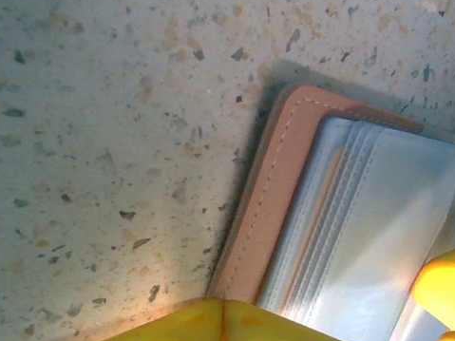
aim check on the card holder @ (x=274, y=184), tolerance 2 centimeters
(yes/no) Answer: No.
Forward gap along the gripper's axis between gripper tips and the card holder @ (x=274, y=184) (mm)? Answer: 7 millimeters.
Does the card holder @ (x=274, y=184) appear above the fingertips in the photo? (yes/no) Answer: Yes.
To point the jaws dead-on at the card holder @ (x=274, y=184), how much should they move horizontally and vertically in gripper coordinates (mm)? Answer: 12 millimeters to the right and 35 millimeters up.
